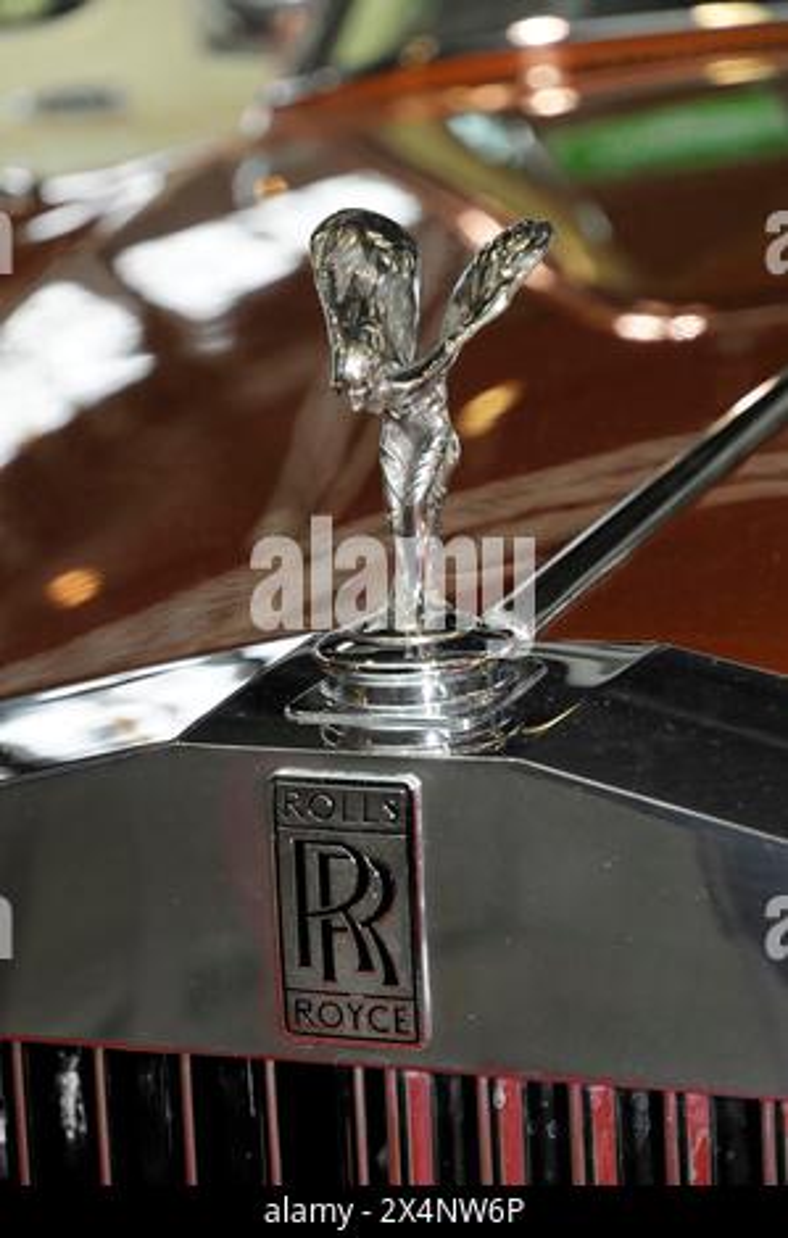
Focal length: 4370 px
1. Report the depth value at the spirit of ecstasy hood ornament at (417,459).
It's 103.8 centimetres away.
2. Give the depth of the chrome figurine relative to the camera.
It's roughly 102.5 centimetres from the lens.
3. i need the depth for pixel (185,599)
Its depth is about 115.0 centimetres.
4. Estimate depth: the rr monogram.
Looks like 100.8 centimetres.
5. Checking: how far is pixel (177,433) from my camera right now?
That's 128.1 centimetres.
